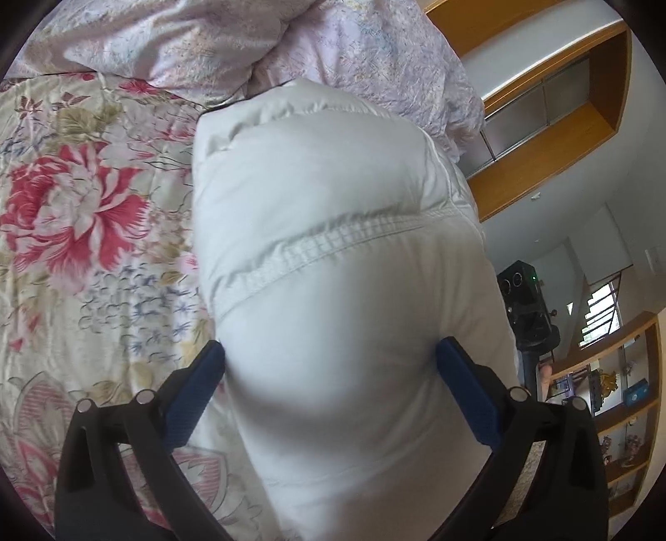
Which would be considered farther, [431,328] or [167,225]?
[167,225]

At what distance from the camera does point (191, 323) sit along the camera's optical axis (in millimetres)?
134

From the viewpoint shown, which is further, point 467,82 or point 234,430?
point 467,82

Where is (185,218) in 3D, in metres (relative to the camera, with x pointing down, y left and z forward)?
(-0.038, 0.105, 0.160)

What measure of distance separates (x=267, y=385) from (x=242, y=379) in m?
0.01

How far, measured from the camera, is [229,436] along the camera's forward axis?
114 mm

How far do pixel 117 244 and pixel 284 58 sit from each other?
0.980ft

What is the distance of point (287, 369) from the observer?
0.308ft

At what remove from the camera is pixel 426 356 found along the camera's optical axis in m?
0.10

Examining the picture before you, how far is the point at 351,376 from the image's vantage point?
92 mm

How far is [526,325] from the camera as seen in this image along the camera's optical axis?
0.23 meters

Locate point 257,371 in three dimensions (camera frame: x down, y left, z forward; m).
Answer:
(0.041, 0.031, 0.098)

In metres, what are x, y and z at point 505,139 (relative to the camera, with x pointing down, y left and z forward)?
(-0.802, -1.053, 1.131)

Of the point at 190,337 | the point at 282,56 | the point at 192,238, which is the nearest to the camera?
the point at 190,337

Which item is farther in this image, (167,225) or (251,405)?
(167,225)

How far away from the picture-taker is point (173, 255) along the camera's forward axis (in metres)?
0.14

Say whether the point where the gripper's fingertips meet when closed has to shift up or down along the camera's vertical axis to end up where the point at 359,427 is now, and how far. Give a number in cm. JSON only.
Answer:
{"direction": "down", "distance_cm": 2.7}

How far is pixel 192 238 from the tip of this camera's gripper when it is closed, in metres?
0.12

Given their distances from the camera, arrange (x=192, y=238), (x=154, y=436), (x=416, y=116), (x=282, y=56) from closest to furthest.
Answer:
1. (x=154, y=436)
2. (x=192, y=238)
3. (x=282, y=56)
4. (x=416, y=116)

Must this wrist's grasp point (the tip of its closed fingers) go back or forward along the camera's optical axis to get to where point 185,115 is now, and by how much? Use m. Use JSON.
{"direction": "forward", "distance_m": 0.063}

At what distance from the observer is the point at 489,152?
4.080 ft

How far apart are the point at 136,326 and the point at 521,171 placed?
71.58 inches

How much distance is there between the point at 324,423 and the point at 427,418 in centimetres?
4.5

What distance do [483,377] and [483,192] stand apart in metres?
1.70

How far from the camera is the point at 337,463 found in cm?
8.1

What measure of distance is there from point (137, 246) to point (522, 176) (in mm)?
1788

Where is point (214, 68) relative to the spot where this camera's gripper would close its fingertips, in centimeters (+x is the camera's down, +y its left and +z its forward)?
(-25.1, 12.4, 5.6)
